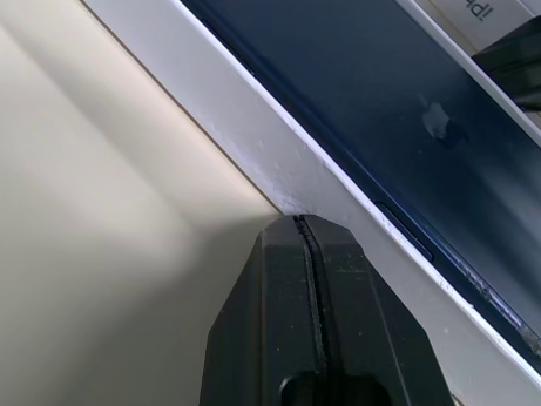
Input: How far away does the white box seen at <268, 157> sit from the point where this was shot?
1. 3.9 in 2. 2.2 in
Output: 1
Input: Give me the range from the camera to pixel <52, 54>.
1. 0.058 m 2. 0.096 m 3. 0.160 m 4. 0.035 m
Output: 2
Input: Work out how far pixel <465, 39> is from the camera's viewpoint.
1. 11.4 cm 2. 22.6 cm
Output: 2
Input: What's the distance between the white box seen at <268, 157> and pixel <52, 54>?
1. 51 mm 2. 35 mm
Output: 1
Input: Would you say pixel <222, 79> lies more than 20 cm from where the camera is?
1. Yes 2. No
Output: 2
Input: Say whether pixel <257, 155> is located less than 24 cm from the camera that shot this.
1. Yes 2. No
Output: 1
